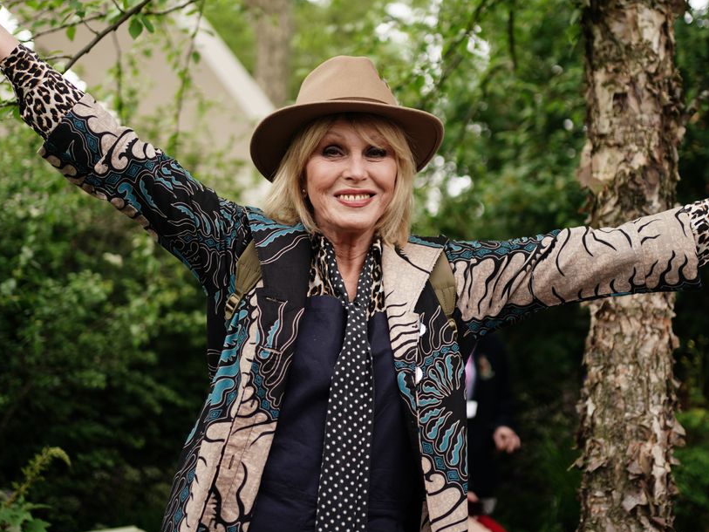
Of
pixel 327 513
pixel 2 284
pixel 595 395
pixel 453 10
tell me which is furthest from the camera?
pixel 453 10

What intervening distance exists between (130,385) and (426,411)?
376 cm

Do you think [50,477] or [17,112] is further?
[50,477]

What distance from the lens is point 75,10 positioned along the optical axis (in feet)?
9.01

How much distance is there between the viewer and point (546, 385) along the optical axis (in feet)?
23.2

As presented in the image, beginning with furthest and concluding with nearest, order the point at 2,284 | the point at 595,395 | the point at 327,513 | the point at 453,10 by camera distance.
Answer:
the point at 453,10
the point at 2,284
the point at 595,395
the point at 327,513

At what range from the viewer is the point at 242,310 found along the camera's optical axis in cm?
196

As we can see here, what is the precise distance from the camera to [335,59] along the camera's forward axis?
7.36ft

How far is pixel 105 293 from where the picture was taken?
4.73 meters

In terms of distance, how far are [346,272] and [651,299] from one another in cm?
104

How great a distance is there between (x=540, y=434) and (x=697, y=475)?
1847mm

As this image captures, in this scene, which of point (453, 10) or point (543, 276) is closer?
point (543, 276)

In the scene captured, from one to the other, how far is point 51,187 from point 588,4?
2.46 meters

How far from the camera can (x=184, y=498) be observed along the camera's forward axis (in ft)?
6.22

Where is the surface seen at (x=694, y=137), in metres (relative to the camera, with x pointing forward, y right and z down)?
(5.30, 2.15, -0.81)

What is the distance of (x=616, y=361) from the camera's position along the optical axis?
8.53ft

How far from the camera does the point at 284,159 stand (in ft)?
7.51

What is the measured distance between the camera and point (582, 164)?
2793mm

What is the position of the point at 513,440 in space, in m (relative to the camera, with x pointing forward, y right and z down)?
(4.94, 0.94, 1.03)

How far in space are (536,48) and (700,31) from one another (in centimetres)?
152

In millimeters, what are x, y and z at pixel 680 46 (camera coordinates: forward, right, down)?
(5100, 1988, -1338)

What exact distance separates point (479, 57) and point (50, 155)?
3.51 m

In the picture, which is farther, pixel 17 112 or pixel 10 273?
pixel 10 273
